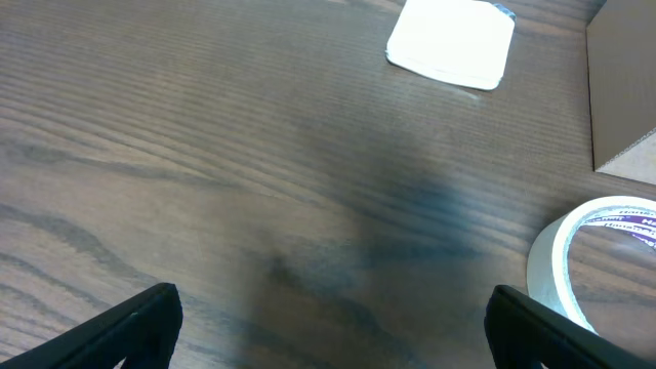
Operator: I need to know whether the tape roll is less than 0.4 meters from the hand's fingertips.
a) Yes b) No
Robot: a) Yes
